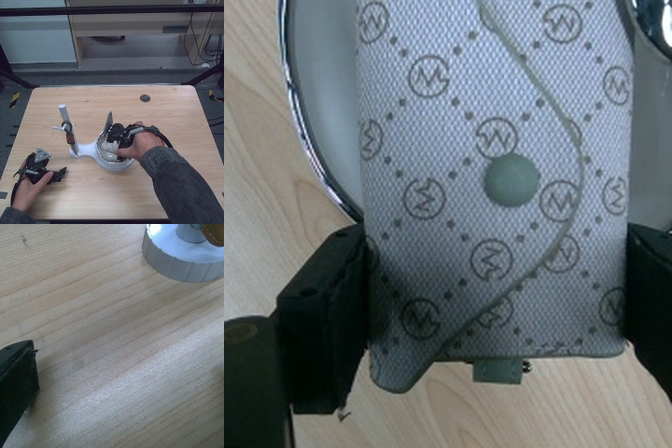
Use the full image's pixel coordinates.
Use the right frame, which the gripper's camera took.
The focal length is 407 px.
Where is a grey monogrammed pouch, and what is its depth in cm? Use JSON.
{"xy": [491, 187], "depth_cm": 8.1}
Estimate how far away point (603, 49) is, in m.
0.08
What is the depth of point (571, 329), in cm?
8.7
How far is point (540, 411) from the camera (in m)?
0.24
